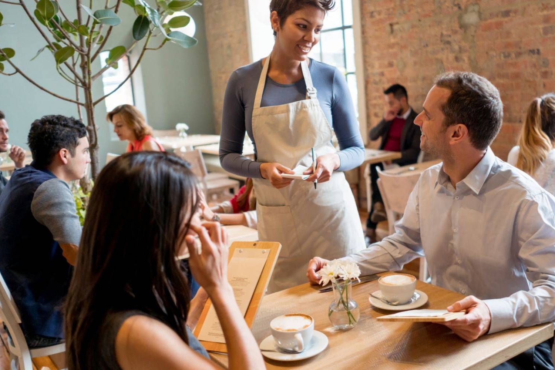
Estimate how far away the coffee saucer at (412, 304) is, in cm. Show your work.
Endpoints: (368, 301), (428, 300)
Physical size ≈ 16.2 cm
Apparent size = √((428 - 368)² + (301 - 300)²) = 60 px
Focal length ≈ 570 px
Depth = focal length × physical size / apparent size = 570 × 16.2 / 60 = 153.9 cm
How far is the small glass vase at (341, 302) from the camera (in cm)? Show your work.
Endpoints: (344, 279), (343, 330)
Physical size ≈ 12.7 cm
Apparent size = √((344 - 343)² + (330 - 279)²) = 51 px
Depth = focal length × physical size / apparent size = 570 × 12.7 / 51 = 141.9 cm
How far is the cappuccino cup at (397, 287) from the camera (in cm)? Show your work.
Endpoints: (378, 285), (416, 285)
Physical size ≈ 10.2 cm
Apparent size = 416 - 378 = 38 px
Depth = focal length × physical size / apparent size = 570 × 10.2 / 38 = 153.0 cm
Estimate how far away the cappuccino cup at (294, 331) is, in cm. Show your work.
Endpoints: (269, 326), (314, 326)
Physical size ≈ 10.2 cm
Apparent size = 314 - 269 = 45 px
Depth = focal length × physical size / apparent size = 570 × 10.2 / 45 = 129.2 cm
